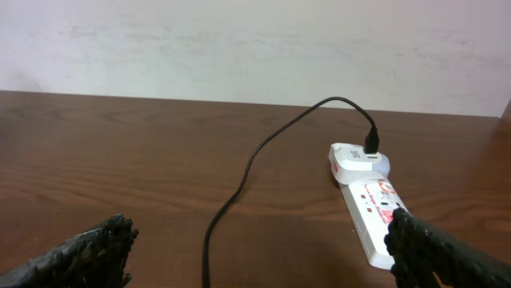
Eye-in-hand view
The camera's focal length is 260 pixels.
Distance from the jaw tips to the white adapter @ (361, 169) along the approach axis in mm? Answer: Around 217 mm forward.
is the white adapter @ (361, 169) left of the jaws
(Y/N) Answer: N
